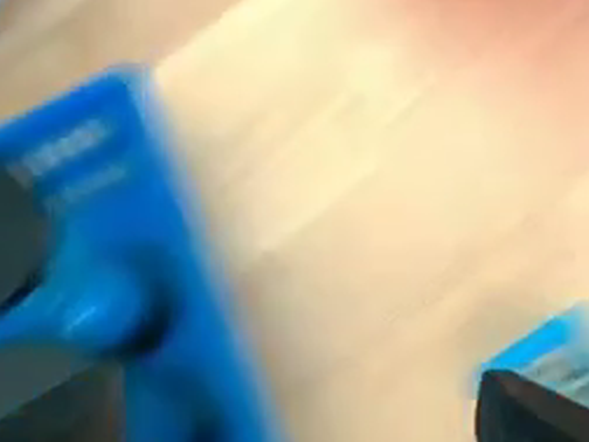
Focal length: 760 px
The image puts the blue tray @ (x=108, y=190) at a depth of 25 centimetres.
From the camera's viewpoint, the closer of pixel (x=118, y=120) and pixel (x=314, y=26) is pixel (x=118, y=120).
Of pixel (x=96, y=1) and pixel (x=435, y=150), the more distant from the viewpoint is pixel (x=96, y=1).
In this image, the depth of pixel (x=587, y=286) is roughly 26 centimetres.
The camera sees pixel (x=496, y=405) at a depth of 10 centimetres.
